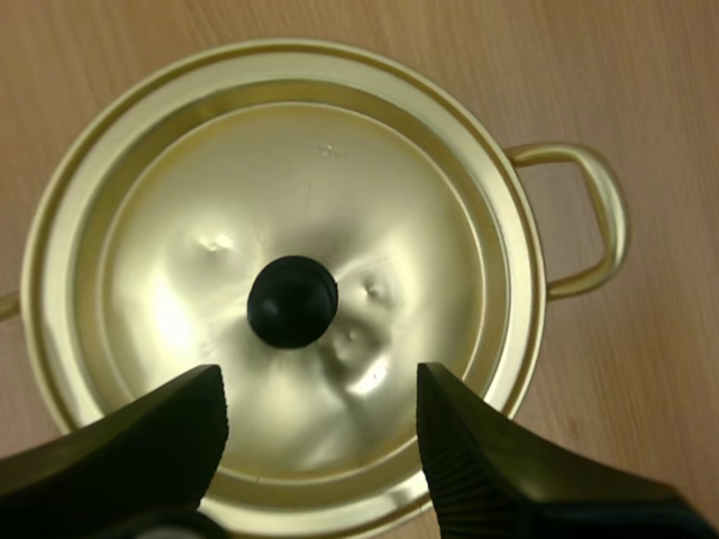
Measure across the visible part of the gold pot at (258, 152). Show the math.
True size ≈ 17.4 cm
Edge pixels: (78, 139), (518, 405)
Apparent size = √((518 - 78)² + (405 - 139)²) = 514 px
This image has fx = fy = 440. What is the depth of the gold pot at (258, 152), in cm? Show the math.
Distance from the camera = focal length × true size / apparent size = 440 × 17.4 / 514 = 14.9 cm
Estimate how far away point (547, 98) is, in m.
0.227
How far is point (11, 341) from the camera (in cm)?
20.2
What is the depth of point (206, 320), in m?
0.151
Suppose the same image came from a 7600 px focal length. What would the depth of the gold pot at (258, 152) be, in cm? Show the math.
Distance from the camera = focal length × true size / apparent size = 7600 × 17.4 / 514 = 257.3 cm
